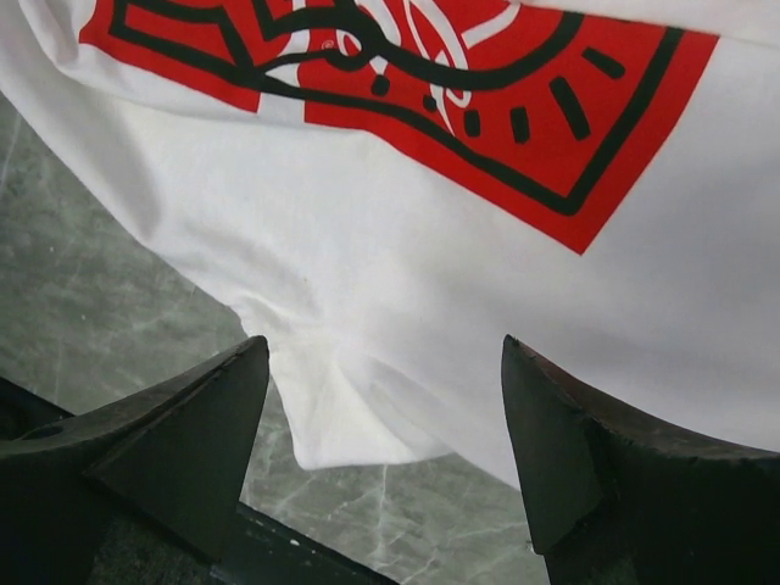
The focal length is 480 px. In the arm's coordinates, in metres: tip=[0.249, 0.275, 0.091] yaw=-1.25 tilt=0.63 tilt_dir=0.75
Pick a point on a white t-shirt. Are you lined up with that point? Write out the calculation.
White t-shirt: at (405, 183)
Going straight down, the gripper lands at: (438, 281)
Error right in the picture ≈ -0.015 m
Error up in the picture ≈ 0.044 m
Picture right, in the arm's axes = (cos(yaw), sin(yaw)) = (cos(-1.25), sin(-1.25)) = (0.315, -0.949)
Picture up, in the arm's axes = (-sin(yaw), cos(yaw)) = (0.949, 0.315)
Move = error right × picture right + error up × picture up = -0.015 × (0.315, -0.949) + 0.044 × (0.949, 0.315) = (0.037, 0.028) m
New position = tip + move = (0.249, 0.275) + (0.037, 0.028) = (0.286, 0.303) m
Length of the move = √(0.037² + 0.028²) = 0.046 m
Lined up (within 0.02 m)? 0.046 ≥ 0.02, so no
